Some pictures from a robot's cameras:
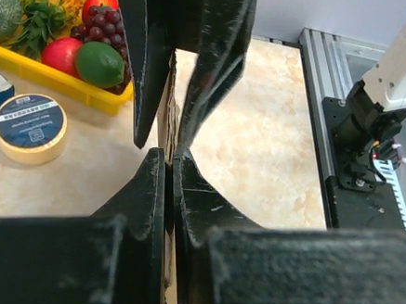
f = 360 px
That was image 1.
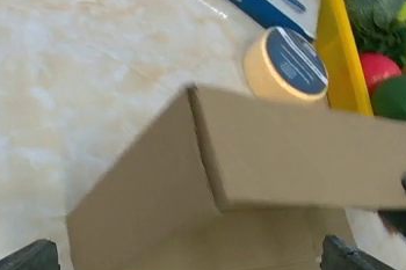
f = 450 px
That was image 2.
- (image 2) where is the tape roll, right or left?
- Right
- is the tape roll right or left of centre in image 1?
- Left
